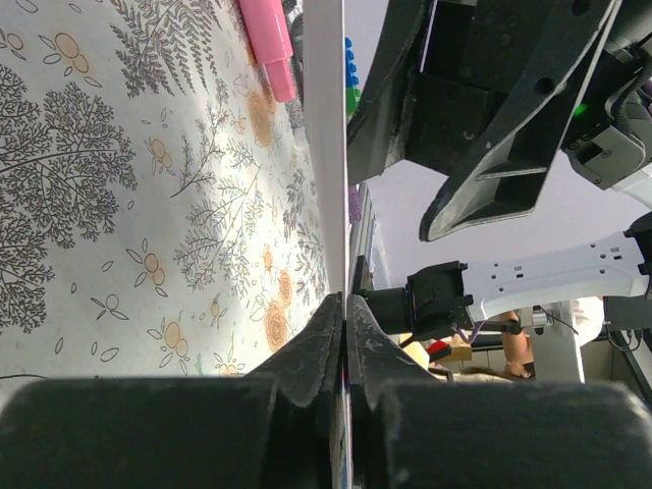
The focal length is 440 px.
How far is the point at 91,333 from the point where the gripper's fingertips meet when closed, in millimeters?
99

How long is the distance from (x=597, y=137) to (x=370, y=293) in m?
0.364

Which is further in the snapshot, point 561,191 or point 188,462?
point 561,191

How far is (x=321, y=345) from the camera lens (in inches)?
3.79

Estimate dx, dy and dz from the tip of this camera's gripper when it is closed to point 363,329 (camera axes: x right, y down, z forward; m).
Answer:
(0.003, 0.000, -0.042)

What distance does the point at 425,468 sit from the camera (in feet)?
0.096

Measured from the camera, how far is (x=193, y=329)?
234 millimetres

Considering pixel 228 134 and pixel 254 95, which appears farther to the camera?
pixel 254 95

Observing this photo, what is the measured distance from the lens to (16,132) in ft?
0.507

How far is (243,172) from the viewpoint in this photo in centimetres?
32.3

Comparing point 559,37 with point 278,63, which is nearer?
point 559,37

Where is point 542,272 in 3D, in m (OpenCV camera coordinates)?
(0.251, 0.033, 0.492)

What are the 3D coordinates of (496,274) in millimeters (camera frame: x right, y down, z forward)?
(206, 36, 516)

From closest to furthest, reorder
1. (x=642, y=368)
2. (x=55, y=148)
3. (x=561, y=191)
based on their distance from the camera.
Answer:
1. (x=55, y=148)
2. (x=561, y=191)
3. (x=642, y=368)

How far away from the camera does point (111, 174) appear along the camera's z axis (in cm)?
19.5

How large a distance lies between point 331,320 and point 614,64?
0.887 feet

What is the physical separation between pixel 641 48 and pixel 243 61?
0.276 m

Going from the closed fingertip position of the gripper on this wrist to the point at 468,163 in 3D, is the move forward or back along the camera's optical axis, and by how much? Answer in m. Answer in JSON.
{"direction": "forward", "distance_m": 0.027}

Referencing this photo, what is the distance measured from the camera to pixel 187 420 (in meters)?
0.032

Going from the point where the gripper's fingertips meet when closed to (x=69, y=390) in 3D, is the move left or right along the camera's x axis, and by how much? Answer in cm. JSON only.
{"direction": "left", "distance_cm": 2.6}

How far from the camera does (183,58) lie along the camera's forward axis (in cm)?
26.6

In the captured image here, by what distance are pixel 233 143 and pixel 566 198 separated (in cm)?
71.7

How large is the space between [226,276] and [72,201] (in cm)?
11.5

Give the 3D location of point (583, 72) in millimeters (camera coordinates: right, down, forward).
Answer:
(111, -74, 182)

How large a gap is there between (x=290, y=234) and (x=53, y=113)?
9.53 inches

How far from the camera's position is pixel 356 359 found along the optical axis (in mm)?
88

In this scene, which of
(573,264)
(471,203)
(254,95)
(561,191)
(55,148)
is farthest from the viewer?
(561,191)
